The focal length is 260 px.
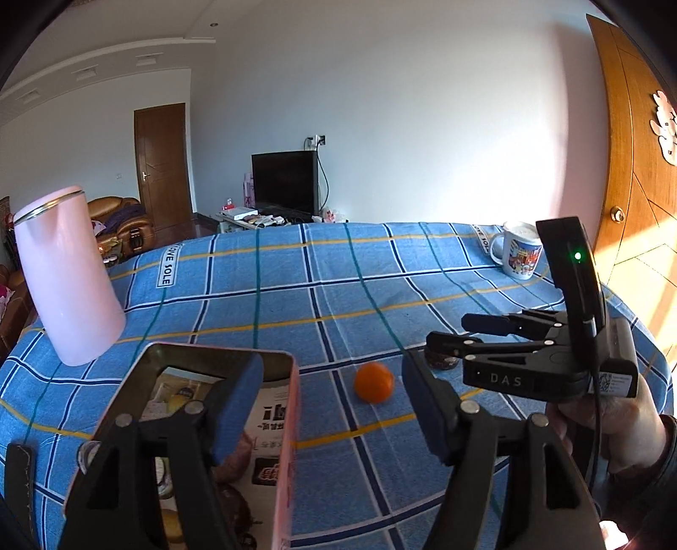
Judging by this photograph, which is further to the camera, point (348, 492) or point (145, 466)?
point (348, 492)

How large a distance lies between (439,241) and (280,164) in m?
1.557

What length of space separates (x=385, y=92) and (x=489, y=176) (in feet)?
2.395

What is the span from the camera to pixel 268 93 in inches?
67.30

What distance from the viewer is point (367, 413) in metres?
0.198

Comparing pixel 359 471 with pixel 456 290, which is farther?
pixel 456 290

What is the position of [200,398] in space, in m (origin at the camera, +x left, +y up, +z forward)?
(0.121, -0.101, 0.203)

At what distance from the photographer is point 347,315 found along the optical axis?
0.322 meters

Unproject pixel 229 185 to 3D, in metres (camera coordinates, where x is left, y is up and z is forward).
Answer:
(1.200, 1.221, 2.699)

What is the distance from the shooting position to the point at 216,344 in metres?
0.268

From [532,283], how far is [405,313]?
0.317 metres

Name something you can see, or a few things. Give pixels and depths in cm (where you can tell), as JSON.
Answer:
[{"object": "wooden door", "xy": [635, 169]}, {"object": "brown fruit", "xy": [442, 361]}, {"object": "orange", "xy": [373, 382], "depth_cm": 19.9}, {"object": "tin", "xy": [287, 423], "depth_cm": 14.4}]

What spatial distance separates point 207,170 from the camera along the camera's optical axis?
9.940 ft

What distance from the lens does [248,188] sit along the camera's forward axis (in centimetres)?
218.0

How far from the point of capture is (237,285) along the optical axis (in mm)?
364

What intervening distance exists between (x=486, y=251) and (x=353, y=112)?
1.303 m

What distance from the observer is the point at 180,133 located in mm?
3059

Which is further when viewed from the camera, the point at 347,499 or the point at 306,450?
the point at 306,450
